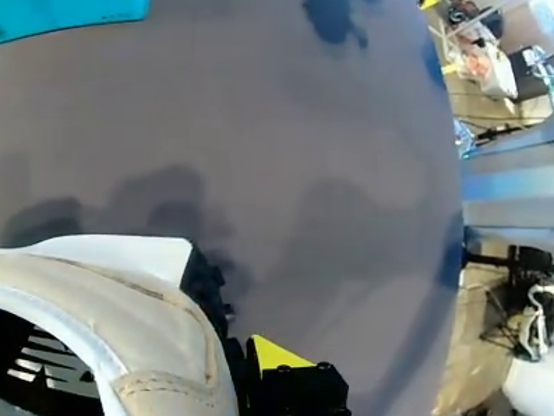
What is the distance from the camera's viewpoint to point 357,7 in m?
0.507

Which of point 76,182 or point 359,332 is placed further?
point 359,332

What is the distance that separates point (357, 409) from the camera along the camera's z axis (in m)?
0.462

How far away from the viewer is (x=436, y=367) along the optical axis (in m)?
0.533

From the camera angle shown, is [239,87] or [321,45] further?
[321,45]

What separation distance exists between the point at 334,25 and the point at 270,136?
0.279 m

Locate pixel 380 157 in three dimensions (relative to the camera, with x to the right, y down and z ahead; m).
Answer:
(0.181, -0.089, 0.488)

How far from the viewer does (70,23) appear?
31.8 centimetres

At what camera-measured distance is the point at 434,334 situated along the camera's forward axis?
52.7 centimetres

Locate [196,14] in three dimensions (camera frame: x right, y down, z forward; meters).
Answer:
(-0.118, -0.322, 0.399)

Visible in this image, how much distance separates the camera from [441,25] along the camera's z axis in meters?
1.775

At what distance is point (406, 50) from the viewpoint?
1.770 ft

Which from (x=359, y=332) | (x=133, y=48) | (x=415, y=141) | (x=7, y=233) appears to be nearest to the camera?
(x=7, y=233)

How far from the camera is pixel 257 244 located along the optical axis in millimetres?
411

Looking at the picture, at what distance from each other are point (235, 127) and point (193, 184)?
0.102 m

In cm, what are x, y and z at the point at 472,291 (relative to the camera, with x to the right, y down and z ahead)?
(137.9, 53.2, 166.0)

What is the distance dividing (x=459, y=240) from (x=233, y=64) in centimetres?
56.3

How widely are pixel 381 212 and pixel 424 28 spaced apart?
50.9cm

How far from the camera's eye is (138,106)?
366 millimetres

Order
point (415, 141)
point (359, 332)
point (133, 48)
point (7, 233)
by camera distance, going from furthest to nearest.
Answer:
point (415, 141) → point (359, 332) → point (133, 48) → point (7, 233)

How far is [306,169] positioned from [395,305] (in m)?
0.292

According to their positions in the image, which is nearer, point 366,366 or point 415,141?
point 366,366

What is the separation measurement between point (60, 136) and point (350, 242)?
0.468m
